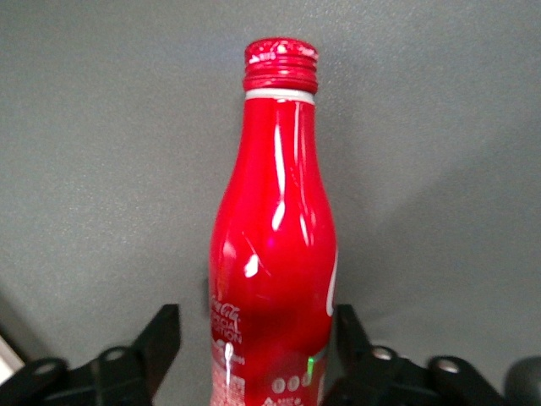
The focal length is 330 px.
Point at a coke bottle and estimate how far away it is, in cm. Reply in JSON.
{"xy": [273, 243], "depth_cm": 11.0}
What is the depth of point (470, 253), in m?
0.157
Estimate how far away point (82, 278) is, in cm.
16.7
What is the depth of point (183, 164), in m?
0.156
